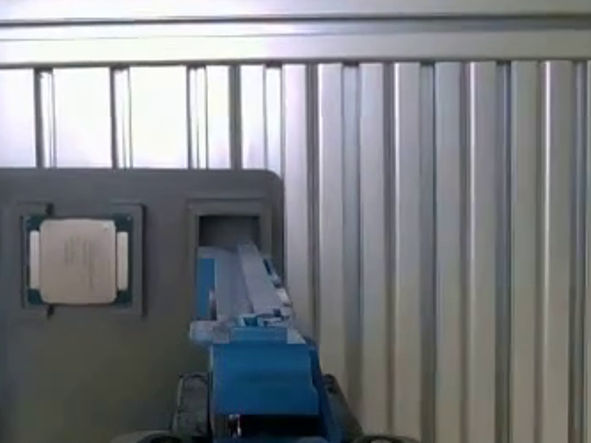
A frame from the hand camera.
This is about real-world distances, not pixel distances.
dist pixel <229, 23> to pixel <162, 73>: 1.7 in
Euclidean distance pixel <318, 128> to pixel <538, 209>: 4.9 in
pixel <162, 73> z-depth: 13.8 in
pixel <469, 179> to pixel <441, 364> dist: 3.9 in
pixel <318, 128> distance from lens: 14.4 in
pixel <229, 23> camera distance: 13.9 in
